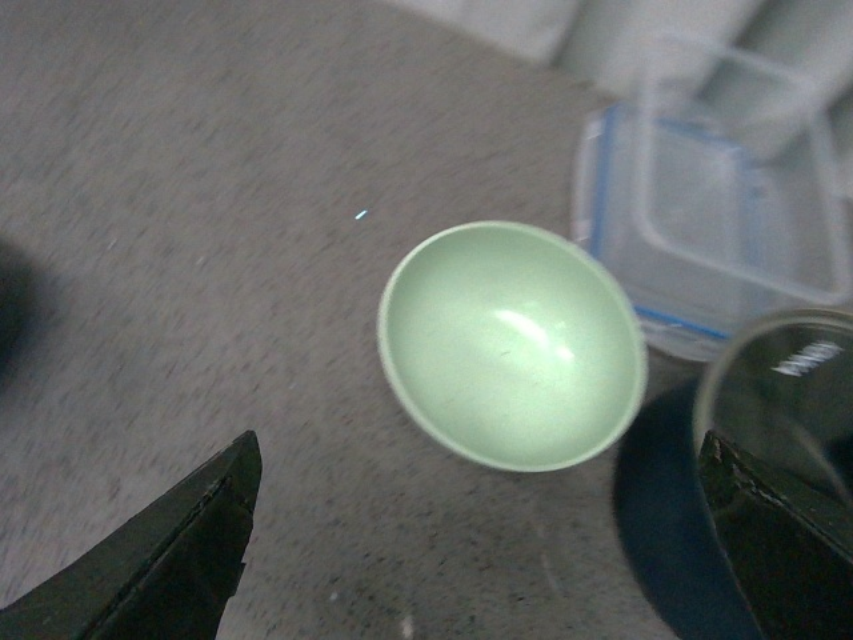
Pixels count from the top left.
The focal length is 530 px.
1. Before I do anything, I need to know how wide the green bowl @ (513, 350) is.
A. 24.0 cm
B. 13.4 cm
B.
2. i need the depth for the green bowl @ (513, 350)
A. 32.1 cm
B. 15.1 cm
A.
